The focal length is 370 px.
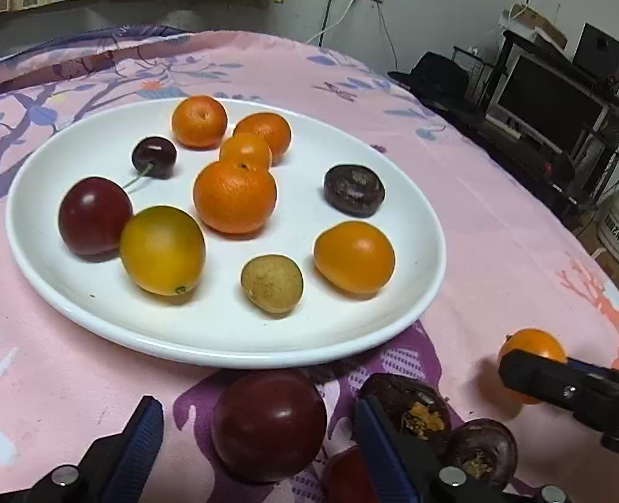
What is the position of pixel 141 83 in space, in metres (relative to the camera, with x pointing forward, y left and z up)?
(0.366, 0.183, 0.203)

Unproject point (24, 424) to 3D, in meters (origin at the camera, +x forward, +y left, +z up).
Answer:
(0.101, 0.110, -0.064)

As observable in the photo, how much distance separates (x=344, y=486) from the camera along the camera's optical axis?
10.9cm

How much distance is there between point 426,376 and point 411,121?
0.379 metres

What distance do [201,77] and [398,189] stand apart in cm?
32.0

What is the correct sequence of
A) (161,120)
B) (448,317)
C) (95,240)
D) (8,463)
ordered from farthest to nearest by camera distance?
(161,120) > (448,317) > (95,240) > (8,463)

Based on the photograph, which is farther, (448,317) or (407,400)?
(448,317)

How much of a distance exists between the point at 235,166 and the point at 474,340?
170 mm

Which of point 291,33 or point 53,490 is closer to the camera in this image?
point 53,490

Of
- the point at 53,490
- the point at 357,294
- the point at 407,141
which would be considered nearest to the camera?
the point at 53,490

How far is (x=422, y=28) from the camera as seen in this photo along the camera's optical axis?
1206 mm

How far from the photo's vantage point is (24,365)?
4.62 inches

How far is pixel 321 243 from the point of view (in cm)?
18.4

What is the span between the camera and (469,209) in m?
0.325

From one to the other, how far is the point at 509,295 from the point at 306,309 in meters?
0.168

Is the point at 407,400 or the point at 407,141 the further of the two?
the point at 407,141

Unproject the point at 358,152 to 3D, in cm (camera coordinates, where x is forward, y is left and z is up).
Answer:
(29.3, -4.1, 8.0)

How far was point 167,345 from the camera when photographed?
110 millimetres

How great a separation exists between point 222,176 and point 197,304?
0.225 feet

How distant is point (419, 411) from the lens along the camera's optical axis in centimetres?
11.4

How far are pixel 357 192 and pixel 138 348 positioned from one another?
18.0 cm

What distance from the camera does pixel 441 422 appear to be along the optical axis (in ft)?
0.376

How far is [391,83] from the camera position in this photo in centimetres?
60.4
